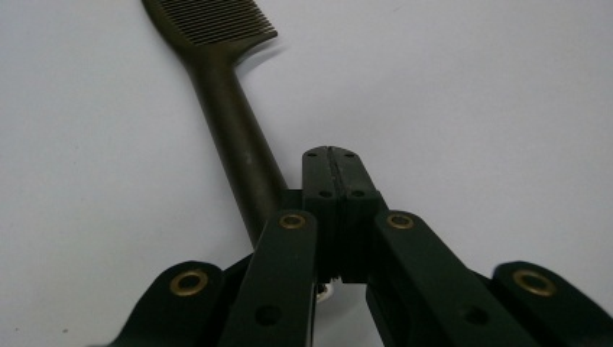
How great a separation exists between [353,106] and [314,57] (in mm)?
33

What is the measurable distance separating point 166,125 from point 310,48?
0.247ft

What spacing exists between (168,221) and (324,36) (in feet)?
0.364

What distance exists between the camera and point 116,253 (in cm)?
11.3

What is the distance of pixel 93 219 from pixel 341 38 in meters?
0.134

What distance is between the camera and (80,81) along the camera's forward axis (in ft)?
0.469

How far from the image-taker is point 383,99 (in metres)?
0.140

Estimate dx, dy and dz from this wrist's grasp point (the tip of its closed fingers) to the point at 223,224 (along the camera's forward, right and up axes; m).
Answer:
(0.004, -0.041, -0.012)

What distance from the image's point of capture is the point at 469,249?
0.377 ft

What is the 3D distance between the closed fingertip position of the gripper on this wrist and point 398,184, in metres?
0.029

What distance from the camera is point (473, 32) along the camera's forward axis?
0.511ft

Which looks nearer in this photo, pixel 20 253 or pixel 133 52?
pixel 20 253

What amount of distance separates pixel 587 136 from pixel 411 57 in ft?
0.270

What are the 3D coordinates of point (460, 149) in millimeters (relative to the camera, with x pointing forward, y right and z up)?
(131, 64, 10)

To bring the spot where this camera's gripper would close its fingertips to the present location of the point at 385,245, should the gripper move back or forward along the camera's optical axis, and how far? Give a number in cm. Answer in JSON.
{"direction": "back", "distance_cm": 4.6}

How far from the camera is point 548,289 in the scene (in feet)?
0.184

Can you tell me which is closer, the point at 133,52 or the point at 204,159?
the point at 204,159

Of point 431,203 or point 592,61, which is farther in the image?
point 592,61

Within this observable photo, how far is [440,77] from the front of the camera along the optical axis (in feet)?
0.475

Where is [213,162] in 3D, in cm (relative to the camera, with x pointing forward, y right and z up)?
(12.8, -3.8, 0.4)

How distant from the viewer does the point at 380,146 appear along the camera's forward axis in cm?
13.1

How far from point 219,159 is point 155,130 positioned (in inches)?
1.25

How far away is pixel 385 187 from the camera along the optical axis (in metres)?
0.124

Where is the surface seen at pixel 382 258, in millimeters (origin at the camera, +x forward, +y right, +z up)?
(69, 17, -19)

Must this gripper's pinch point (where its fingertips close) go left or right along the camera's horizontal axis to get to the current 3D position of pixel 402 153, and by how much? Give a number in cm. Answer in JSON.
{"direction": "right", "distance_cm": 3.0}
